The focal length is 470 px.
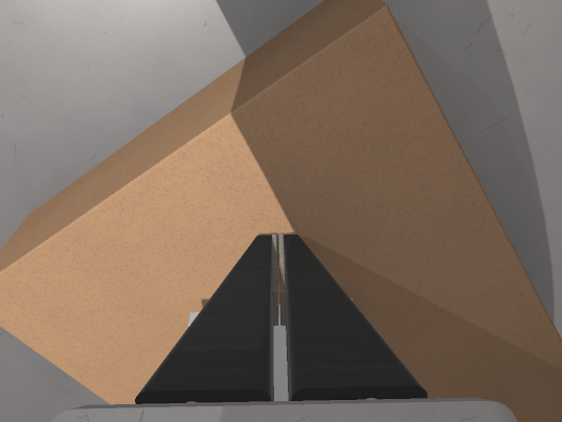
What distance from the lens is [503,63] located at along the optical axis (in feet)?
0.676

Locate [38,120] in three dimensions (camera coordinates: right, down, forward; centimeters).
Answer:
(-11.0, -4.1, 21.1)

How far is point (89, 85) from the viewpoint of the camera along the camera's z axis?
204 millimetres

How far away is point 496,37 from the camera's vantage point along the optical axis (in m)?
0.200

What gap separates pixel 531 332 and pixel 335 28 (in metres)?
0.153

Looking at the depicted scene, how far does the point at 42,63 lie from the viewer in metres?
0.198

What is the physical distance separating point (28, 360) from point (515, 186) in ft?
0.985

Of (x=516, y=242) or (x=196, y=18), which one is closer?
(x=196, y=18)

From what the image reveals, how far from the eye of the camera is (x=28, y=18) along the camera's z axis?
0.188 m

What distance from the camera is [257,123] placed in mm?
149

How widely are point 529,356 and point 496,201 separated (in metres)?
0.077

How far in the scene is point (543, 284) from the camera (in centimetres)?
27.5

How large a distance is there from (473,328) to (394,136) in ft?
0.325

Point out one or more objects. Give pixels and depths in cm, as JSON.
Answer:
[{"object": "box", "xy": [312, 172], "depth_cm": 15.9}]

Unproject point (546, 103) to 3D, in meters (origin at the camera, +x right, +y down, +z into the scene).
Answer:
(0.122, -0.050, 0.217)

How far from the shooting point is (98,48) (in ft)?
0.642
